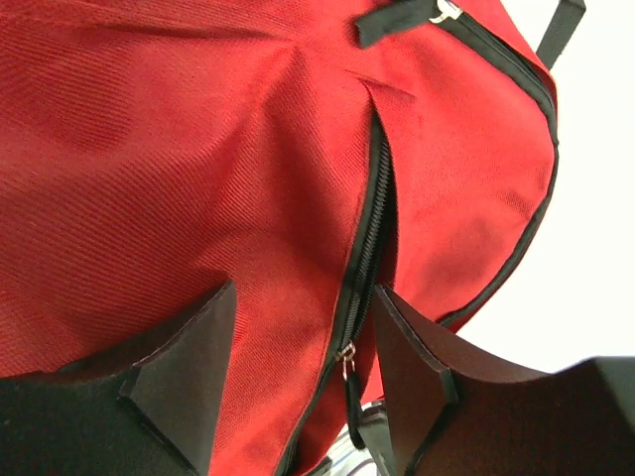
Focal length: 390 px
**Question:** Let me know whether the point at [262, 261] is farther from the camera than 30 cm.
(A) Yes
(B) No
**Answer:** B

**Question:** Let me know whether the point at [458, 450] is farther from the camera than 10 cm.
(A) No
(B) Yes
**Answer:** A

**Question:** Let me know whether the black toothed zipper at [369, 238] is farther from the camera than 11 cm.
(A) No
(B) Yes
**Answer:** B

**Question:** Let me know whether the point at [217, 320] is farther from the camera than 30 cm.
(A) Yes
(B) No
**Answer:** B

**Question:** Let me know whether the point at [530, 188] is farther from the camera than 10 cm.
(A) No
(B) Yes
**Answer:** B

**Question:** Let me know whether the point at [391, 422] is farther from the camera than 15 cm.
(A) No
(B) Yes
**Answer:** A

